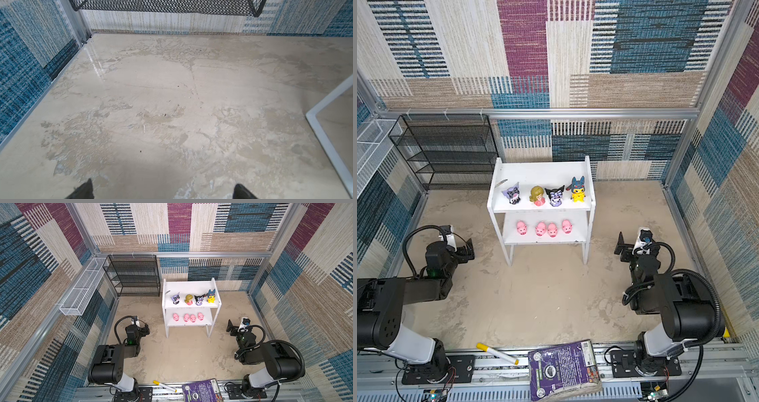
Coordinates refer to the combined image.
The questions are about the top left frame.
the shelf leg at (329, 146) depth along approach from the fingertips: 7.4cm
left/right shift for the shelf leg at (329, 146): Right: 20.6cm
